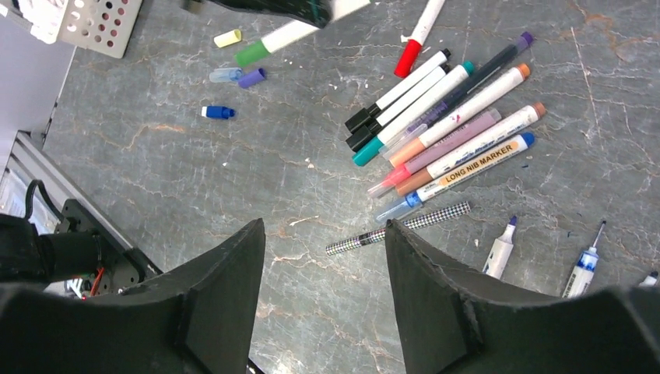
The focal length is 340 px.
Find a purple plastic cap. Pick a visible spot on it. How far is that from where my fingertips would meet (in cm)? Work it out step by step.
Where the fingertips would meet: at (324, 226), depth ≈ 15.0 cm
Purple plastic cap: at (255, 75), depth ≈ 35.4 cm
Forward = object depth - fingertip depth = 35.4 - 15.0 = 20.4 cm
Right of the fingertips ≈ -7.5 cm
Down from the fingertips ≈ -13.5 cm
Total distance = √(forward² + right² + down²) = √(20.4² + (-7.5)² + (-13.5)²) = 25.6 cm
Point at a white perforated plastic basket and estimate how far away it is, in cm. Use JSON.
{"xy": [97, 23], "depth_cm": 42.3}
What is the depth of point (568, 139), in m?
0.239
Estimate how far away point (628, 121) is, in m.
0.225
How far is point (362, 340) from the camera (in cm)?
29.8
